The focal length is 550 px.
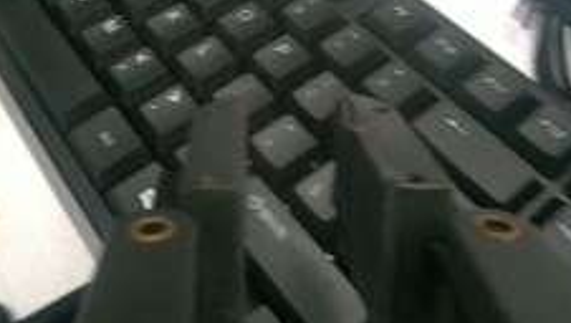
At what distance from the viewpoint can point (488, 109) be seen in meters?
0.158

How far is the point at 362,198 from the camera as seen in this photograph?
8.7cm

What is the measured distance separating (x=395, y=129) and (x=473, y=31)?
0.132 m

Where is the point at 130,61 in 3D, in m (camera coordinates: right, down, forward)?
(-0.048, -0.031, 0.164)

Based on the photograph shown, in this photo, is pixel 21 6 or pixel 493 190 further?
pixel 21 6

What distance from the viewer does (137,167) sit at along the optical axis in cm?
15.0

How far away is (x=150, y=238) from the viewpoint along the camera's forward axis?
0.231 feet

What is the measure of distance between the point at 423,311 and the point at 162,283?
1.47 inches

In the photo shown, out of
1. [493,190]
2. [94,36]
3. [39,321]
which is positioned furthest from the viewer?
[94,36]

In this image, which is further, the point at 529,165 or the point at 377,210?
the point at 529,165

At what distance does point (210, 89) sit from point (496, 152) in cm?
8.1

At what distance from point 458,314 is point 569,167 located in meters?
0.100

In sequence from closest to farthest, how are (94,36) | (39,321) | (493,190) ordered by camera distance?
(39,321) < (493,190) < (94,36)

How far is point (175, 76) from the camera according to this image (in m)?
0.168

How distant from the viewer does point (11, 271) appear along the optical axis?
15.0 centimetres

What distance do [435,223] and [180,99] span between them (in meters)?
0.099

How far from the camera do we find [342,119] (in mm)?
99

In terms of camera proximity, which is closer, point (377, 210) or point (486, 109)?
point (377, 210)

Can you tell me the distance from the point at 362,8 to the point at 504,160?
67mm

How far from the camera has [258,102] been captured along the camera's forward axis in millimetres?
157

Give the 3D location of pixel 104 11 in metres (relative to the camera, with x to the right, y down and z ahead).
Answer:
(-0.061, -0.050, 0.176)

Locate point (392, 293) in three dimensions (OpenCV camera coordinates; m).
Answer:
(0.014, 0.018, 0.079)

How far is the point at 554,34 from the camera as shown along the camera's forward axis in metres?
0.199
